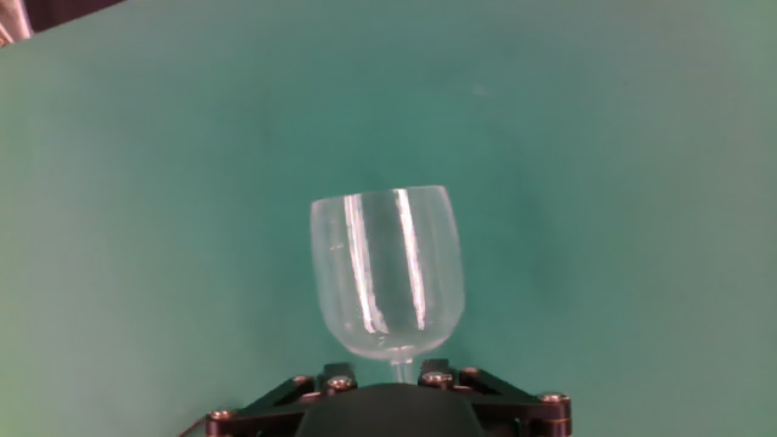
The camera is 37.0 cm above the tabletop.
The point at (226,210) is 0.0 cm above the tabletop.
